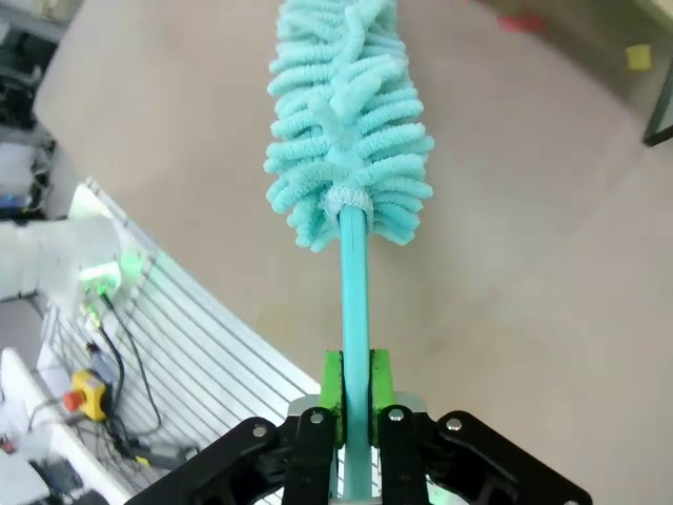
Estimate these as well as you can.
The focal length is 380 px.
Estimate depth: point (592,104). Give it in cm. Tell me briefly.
Roughly 25.6 centimeters.
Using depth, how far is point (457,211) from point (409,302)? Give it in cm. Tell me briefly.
approx 9.1 centimeters
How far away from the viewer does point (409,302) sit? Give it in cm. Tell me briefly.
33.9 centimeters from the camera.
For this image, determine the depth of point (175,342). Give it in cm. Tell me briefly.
60.8 centimeters from the camera.
